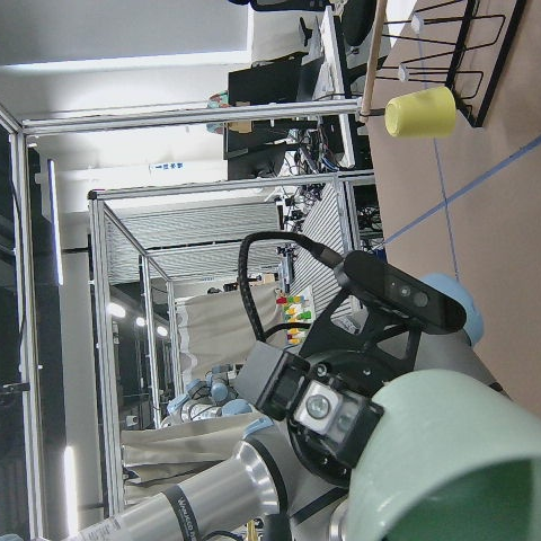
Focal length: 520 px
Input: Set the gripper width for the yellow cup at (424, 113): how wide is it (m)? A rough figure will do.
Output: 0.06 meters
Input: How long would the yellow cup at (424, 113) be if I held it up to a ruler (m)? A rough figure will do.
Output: 0.10 meters
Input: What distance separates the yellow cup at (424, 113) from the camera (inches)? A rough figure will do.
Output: 30 inches
